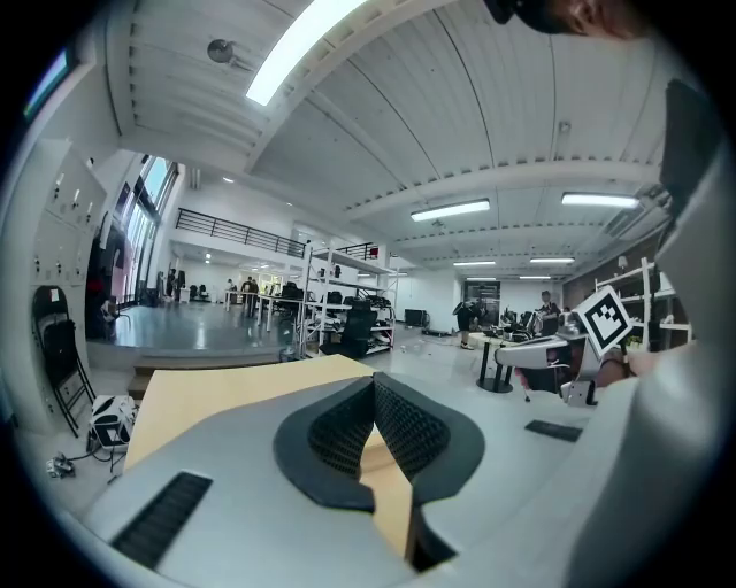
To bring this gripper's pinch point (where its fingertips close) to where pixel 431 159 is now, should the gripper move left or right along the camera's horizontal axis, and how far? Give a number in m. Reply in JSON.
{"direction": "right", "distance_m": 0.733}

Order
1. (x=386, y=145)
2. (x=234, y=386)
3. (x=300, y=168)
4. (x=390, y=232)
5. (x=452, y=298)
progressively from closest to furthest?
1. (x=234, y=386)
2. (x=386, y=145)
3. (x=300, y=168)
4. (x=390, y=232)
5. (x=452, y=298)

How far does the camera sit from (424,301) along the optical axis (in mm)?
5420

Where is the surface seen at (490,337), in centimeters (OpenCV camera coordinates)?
(170.6, 64.6, 210.1)

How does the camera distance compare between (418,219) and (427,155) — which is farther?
(418,219)

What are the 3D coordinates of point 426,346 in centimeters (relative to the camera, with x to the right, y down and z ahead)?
(154.5, 148.3, 441.0)

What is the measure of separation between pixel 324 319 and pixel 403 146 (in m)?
2.370

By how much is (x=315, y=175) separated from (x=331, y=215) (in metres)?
0.865

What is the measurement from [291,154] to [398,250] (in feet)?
11.287

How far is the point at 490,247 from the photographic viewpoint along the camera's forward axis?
4.014 metres

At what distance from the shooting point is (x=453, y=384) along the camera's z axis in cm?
223.4

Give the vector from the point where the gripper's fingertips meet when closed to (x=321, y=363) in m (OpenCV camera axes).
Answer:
(-0.272, 0.357, 0.813)

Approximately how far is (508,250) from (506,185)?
3269mm

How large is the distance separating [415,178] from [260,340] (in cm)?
339.2

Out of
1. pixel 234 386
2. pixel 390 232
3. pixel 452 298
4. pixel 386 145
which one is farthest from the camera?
pixel 452 298

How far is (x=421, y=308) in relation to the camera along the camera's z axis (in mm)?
5493

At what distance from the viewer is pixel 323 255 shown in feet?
8.855

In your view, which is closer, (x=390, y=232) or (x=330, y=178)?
(x=330, y=178)

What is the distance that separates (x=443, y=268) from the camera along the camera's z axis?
5079 millimetres

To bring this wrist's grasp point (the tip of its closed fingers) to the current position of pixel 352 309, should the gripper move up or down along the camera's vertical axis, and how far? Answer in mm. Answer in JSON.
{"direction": "down", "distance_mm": 229}

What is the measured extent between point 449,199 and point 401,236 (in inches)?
70.50

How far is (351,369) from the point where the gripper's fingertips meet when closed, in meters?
0.881

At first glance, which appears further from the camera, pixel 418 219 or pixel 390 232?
pixel 390 232

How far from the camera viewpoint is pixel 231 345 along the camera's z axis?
6.768 feet

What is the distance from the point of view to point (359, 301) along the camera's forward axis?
263.9cm

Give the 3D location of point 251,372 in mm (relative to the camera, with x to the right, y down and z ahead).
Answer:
(-518, 363, 644)

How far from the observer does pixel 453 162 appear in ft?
5.454
